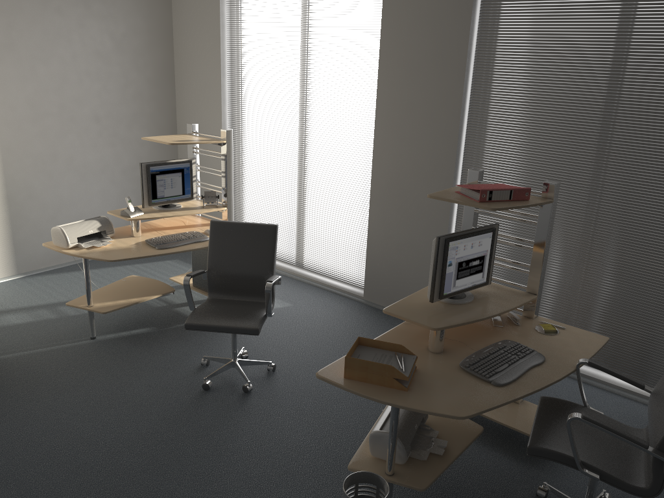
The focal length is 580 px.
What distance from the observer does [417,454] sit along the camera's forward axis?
2.88 metres

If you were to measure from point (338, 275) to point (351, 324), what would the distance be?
82 centimetres

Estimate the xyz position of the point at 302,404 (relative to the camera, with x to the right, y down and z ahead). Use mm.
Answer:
(-195, 1028, 3792)

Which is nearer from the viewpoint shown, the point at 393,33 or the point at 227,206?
the point at 393,33

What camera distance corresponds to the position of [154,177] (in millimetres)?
4753

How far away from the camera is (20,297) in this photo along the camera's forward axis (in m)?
5.21

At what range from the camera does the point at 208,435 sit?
3.45 metres

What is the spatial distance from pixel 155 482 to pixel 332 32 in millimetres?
3866

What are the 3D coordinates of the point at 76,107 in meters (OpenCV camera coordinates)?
(-2.55, -1.41, 5.74)

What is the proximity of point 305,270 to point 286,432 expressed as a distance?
2.70m

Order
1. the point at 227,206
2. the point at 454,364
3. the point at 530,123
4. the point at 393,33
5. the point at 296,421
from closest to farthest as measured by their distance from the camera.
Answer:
the point at 454,364
the point at 296,421
the point at 530,123
the point at 393,33
the point at 227,206

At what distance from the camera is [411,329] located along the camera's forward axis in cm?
327

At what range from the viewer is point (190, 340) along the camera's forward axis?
15.0 ft

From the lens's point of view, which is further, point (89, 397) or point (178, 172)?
point (178, 172)

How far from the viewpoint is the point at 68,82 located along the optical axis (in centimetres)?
562

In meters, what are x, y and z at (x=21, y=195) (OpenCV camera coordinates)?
(-2.98, -0.51, 5.52)

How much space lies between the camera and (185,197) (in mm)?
5008

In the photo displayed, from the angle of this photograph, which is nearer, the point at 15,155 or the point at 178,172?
the point at 178,172

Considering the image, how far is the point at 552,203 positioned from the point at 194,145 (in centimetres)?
326

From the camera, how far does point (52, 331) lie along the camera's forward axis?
4630mm

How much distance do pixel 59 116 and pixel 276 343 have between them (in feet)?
10.5

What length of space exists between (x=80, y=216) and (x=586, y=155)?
4.87m

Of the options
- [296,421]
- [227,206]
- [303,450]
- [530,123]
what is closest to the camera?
[303,450]
